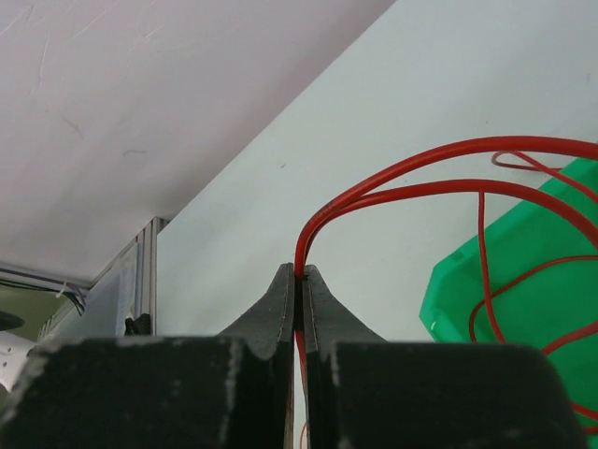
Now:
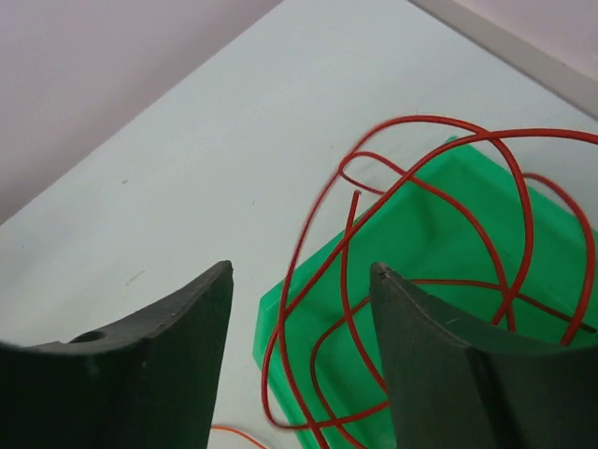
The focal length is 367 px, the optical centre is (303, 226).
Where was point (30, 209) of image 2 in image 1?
[205, 192]
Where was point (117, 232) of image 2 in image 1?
[279, 210]
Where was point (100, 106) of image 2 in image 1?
[254, 101]
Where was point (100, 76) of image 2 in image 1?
[255, 75]
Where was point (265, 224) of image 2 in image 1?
[418, 201]
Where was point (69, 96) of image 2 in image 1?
[231, 96]
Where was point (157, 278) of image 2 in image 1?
[319, 249]
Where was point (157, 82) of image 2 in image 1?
[301, 74]
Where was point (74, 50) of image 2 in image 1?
[236, 56]
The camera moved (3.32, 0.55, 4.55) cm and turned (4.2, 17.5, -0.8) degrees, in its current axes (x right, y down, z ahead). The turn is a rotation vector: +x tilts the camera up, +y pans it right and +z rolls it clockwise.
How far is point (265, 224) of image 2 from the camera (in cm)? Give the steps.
In image 1: (418, 201)
Lens distortion: small
Corrected for the turn = (418, 201) rotated by (-4.2, -17.5, 0.8) degrees = (302, 229)
Shift in x = 302 - 265 = 37 px
Pixels from centre = 302 - 303 = -1 px
Depth = (focal length · move right - pixels from centre · move ahead) / shift = (367 · 3.32 - (-1) · 4.55) / 37 = (1218.44 - (-4.55)) / 37 = 1222.99 / 37 = 33.1 cm
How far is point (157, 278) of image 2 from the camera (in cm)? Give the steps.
In image 1: (319, 249)
Lens distortion: small
Corrected for the turn = (319, 249) rotated by (-4.2, -17.5, 0.8) degrees = (204, 277)
Shift in x = 204 - 157 = 47 px
Pixels from centre = 204 - 303 = -99 px
Depth = (focal length · move right - pixels from centre · move ahead) / shift = (367 · 3.32 - (-99) · 4.55) / 47 = (1218.44 - (-450.45)) / 47 = 1668.89 / 47 = 35.5 cm
